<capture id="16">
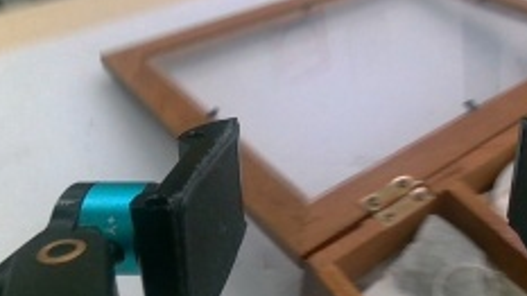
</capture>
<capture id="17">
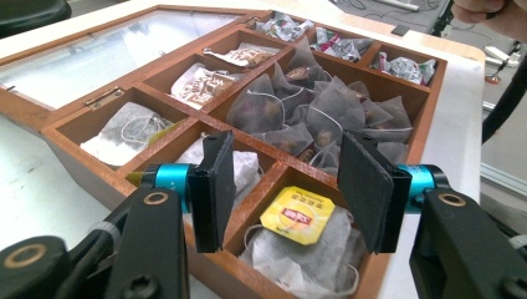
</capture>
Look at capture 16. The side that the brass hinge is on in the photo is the right.
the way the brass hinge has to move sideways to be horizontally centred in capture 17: right.
